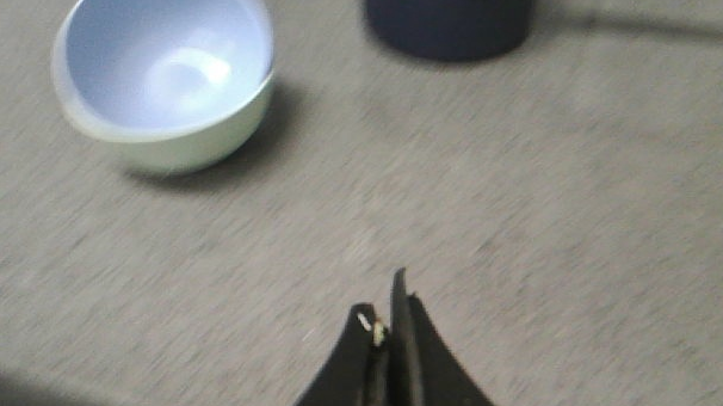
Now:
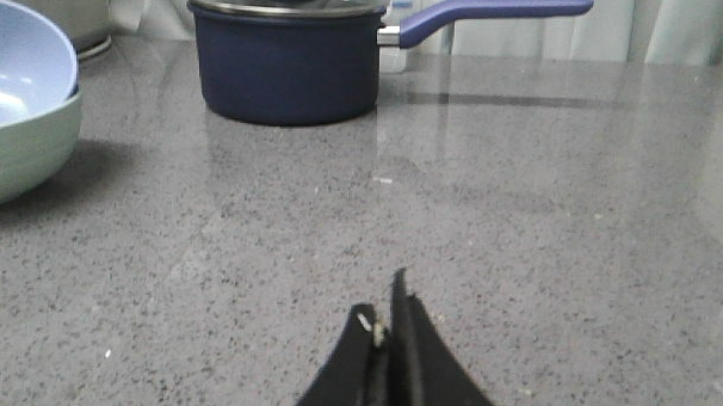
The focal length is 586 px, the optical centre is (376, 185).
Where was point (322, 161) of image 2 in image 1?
[470, 120]
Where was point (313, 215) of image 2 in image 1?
[459, 196]
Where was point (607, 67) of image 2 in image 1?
out of view
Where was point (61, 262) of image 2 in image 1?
[265, 232]
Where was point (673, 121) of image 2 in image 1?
out of view
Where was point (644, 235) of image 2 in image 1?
out of view
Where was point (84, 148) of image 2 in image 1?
hidden
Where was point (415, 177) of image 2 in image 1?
[558, 149]
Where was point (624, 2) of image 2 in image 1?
out of view
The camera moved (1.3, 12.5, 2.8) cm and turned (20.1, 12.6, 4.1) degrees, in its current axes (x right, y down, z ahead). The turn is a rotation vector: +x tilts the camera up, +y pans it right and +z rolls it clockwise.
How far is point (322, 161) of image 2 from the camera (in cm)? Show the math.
Same point in image 1: (470, 120)
Lens distortion: small
Without the rotation = (470, 120) rotated by (-20.1, -12.6, -4.1) degrees = (342, 327)
Disparity in y = 327 - 161 = 166 px
Pixels from centre = 327 - 185 = 142 px
Depth = (focal length * move down - pixels from centre * move ahead) / disparity = (586 * 12.5 - 142 * 2.8) / 166 = (7325 - 397.6) / 166 = 6927.4 / 166 = 41.7 cm
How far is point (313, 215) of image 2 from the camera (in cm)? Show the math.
Same point in image 1: (459, 196)
Lens distortion: small
Without the rotation = (459, 196) rotated by (-20.1, -12.6, -4.1) degrees = (338, 410)
Disparity in y = 410 - 215 = 195 px
Pixels from centre = 410 - 185 = 225 px
Depth = (focal length * move down - pixels from centre * move ahead) / disparity = (586 * 12.5 - 225 * 2.8) / 195 = (7325 - 630) / 195 = 6695 / 195 = 34.3 cm
